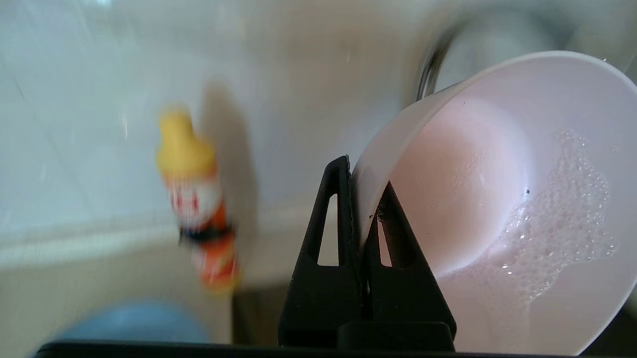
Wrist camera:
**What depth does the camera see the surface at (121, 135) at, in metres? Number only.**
0.410

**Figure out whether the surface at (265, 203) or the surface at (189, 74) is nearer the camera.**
surface at (189, 74)

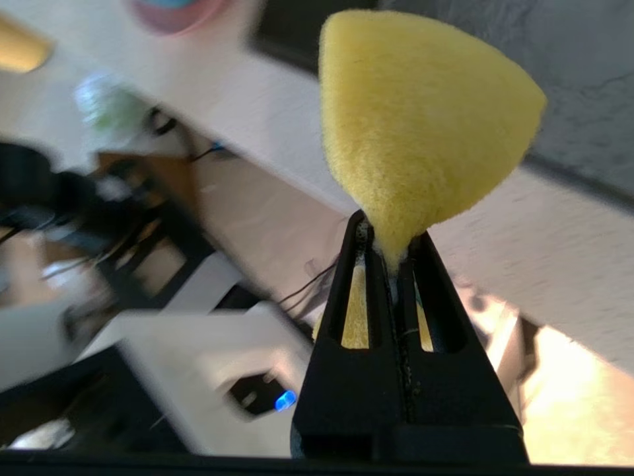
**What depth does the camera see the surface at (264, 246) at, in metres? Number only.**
1.620

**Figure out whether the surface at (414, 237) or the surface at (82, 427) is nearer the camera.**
surface at (414, 237)

